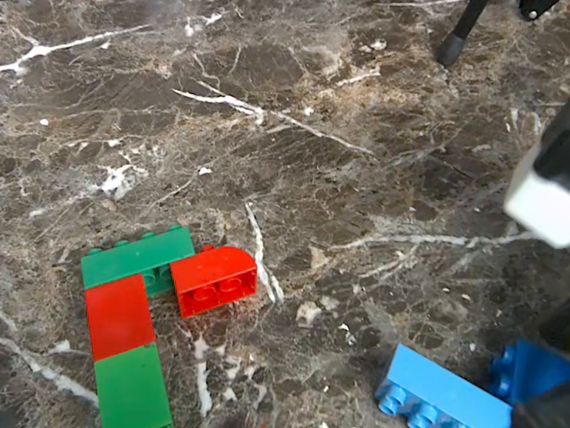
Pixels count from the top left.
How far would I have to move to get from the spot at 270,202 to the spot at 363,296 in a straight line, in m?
0.087 metres
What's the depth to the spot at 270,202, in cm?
35.3 centimetres
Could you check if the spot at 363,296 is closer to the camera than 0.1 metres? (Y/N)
N
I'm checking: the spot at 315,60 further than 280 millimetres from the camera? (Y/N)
Y
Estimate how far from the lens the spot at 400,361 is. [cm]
26.9 centimetres
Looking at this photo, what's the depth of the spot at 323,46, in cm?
44.9 centimetres
